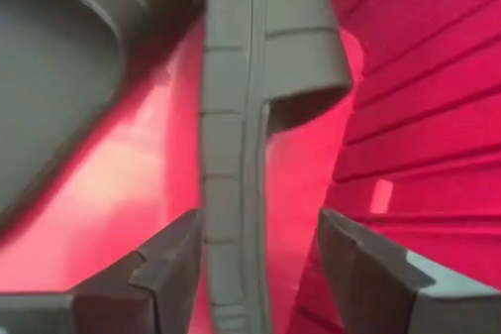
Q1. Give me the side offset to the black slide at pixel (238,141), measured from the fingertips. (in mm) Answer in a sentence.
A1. The left-right offset of the black slide at pixel (238,141) with respect to the end effector is 10 mm left.

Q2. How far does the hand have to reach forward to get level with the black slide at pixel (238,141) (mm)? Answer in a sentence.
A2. The approach-axis offset between the TCP and the black slide at pixel (238,141) is 35 mm.

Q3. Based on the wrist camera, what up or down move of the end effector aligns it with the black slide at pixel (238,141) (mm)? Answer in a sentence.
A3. The gripper-frame vertical offset from the gripper line to the black slide at pixel (238,141) comes out to 19 mm up.

